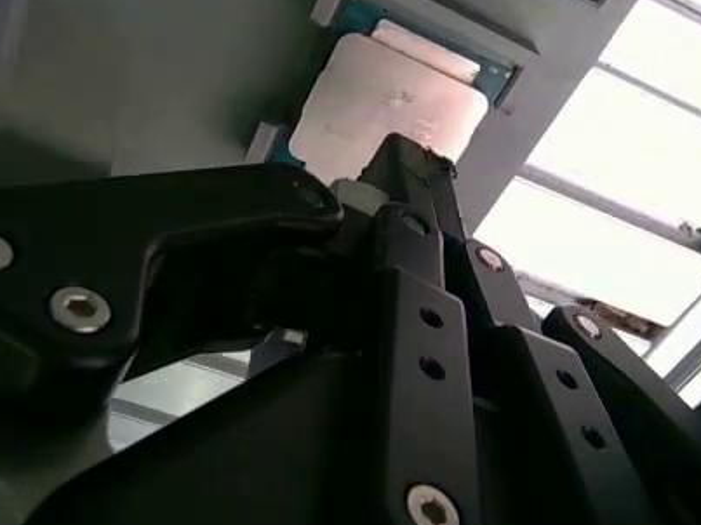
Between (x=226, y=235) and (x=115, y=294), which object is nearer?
(x=115, y=294)

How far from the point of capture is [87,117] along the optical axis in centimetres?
19.3

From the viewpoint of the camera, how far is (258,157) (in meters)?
0.19

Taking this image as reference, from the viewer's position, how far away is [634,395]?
0.10 meters

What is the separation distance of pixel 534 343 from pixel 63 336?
6.3 centimetres

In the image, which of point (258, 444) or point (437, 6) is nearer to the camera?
point (258, 444)

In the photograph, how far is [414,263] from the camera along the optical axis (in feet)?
0.36

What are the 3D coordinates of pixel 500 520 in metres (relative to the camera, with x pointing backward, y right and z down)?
(-0.076, 0.016, 0.028)

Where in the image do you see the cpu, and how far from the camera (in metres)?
(371, 105), 0.174 metres

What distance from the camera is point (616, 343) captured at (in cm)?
11.7

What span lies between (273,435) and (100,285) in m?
0.03

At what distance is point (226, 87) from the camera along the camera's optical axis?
0.19 metres

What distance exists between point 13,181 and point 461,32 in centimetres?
13.9

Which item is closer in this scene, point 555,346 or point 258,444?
point 258,444

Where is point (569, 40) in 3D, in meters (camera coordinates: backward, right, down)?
(-0.177, 0.058, -0.059)

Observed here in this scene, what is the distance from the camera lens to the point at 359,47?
6.51 inches

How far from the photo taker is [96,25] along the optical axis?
17.7cm
